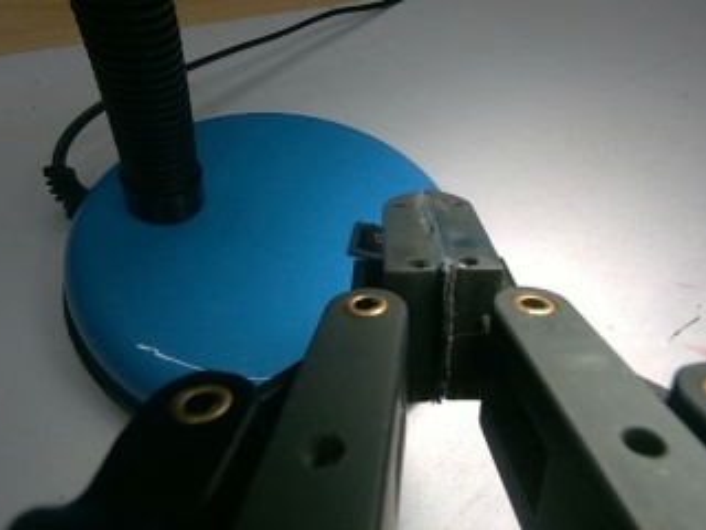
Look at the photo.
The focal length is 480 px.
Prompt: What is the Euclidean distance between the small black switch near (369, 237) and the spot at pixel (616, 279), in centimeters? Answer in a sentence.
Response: The vector from the small black switch near (369, 237) to the spot at pixel (616, 279) has a length of 12.3 cm.

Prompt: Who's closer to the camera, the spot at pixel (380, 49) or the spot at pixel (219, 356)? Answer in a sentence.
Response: Between the spot at pixel (380, 49) and the spot at pixel (219, 356), the lens is nearest to the spot at pixel (219, 356).

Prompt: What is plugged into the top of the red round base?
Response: The round base is blue, not red.

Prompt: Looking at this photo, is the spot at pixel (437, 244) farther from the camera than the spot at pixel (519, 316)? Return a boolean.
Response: True

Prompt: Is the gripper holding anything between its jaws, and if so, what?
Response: No, the jaws are closed together with nothing visible between them.

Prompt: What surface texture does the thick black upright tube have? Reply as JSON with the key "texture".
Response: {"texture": "ribbed"}

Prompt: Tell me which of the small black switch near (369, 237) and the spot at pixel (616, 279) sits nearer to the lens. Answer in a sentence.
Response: Looking at the small black switch near (369, 237) and the spot at pixel (616, 279), what sits nearer the lens is the small black switch near (369, 237).

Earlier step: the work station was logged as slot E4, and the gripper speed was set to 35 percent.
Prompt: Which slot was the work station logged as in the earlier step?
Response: The work station was logged as slot E4.

